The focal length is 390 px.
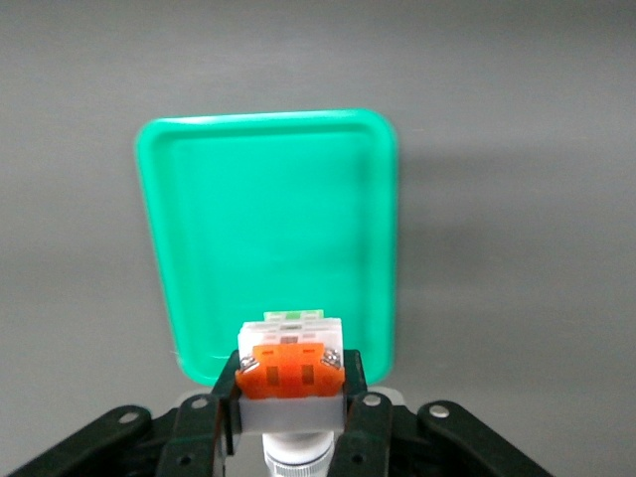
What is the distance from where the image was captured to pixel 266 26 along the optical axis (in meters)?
0.375

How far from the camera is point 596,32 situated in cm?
36.5

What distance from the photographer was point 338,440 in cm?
9.2

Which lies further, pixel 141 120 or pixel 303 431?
pixel 141 120

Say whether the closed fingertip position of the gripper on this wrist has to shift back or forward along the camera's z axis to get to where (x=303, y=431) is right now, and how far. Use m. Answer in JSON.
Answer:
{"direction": "back", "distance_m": 0.030}

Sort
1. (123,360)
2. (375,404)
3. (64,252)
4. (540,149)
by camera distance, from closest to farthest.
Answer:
(375,404), (540,149), (64,252), (123,360)

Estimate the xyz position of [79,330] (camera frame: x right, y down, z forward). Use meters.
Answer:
(-0.324, 0.117, 0.512)

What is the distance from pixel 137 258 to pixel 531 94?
0.476 metres

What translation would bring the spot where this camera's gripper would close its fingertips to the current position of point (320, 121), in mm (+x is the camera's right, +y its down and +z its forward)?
(10, -183, 220)

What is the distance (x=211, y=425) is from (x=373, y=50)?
0.373 metres

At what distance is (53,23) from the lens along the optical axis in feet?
1.254

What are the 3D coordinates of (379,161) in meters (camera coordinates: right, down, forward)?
(0.059, -0.082, 0.388)

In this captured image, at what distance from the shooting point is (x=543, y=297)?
18.31 inches

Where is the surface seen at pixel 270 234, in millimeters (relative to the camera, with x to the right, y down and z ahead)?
(-58, -10, 450)

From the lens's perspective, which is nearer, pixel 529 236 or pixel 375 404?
pixel 375 404

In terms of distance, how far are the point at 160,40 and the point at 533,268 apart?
1.571ft

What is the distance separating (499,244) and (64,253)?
1.721ft

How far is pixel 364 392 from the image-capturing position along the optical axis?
12.3 centimetres

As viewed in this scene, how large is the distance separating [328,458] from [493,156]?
36.4 cm

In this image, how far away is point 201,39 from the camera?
381mm

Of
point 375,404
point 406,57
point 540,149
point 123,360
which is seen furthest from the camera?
point 123,360

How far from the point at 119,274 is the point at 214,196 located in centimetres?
16.6

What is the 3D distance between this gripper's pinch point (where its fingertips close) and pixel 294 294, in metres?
0.313

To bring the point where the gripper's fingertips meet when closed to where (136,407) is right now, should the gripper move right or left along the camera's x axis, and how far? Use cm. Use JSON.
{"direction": "left", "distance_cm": 4.5}

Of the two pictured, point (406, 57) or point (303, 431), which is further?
point (406, 57)

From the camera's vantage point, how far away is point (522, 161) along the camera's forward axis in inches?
16.13

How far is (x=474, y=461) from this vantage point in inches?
3.51
